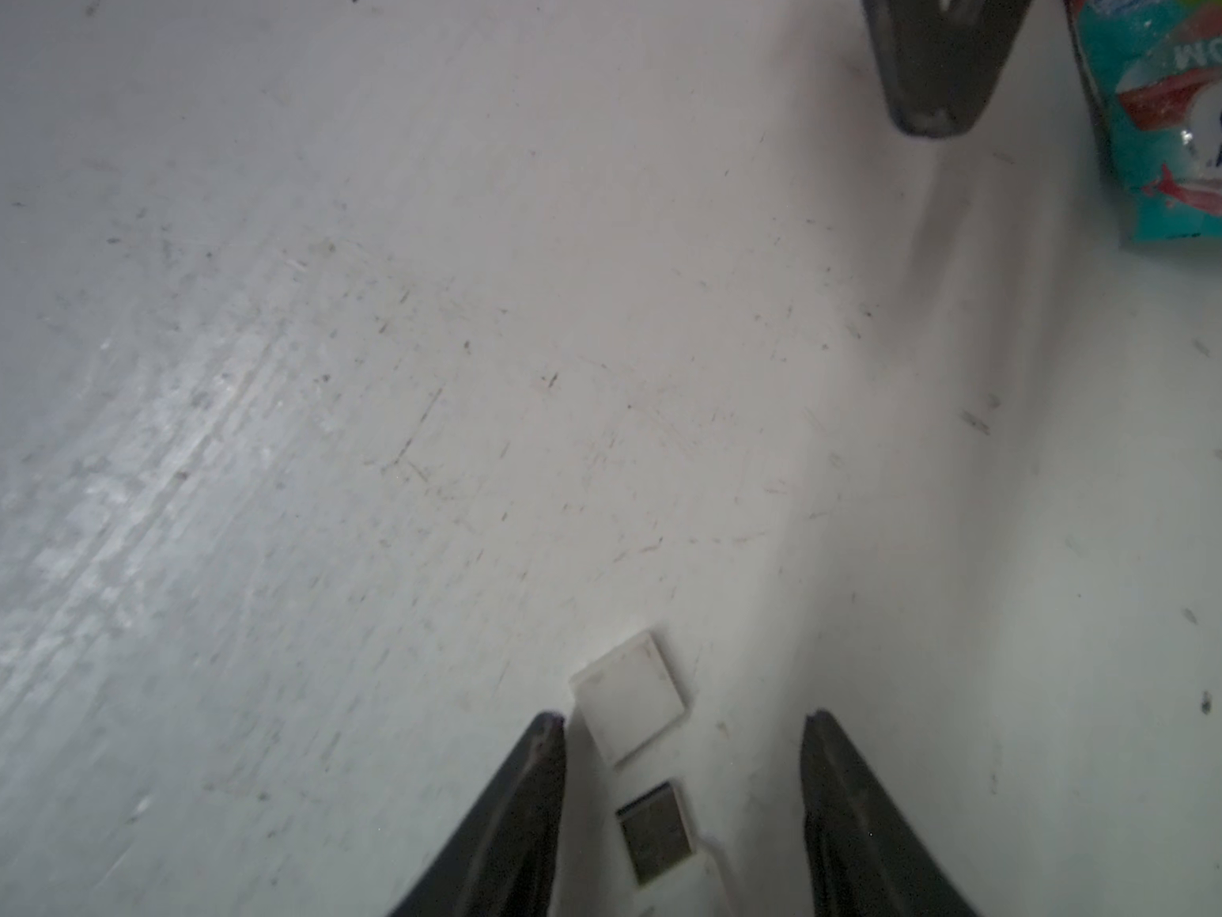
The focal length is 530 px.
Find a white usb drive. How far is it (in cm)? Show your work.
Position in the image: (658, 835)
Opposite edges: (633, 868), (709, 845)
Apparent size = sqrt((709 - 633)^2 + (868 - 845)^2) = 79 px
Actual size ≈ 1.5 cm
Depth = focal length * actual size / apparent size = 530 * 1.5 / 79 = 10.1 cm
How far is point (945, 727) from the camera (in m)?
0.13
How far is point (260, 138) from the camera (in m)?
0.11
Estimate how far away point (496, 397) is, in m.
0.11
